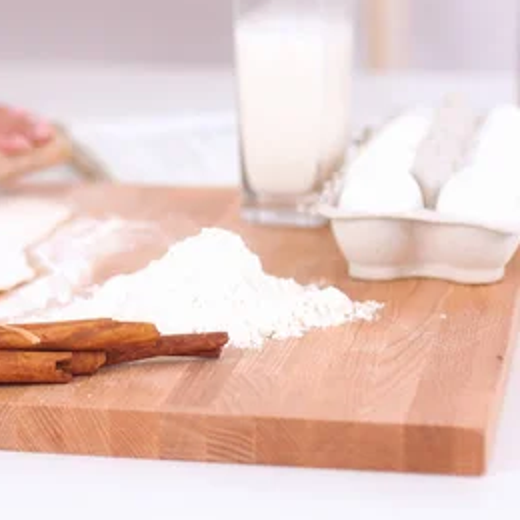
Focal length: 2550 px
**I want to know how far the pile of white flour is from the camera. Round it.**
around 1.3 metres

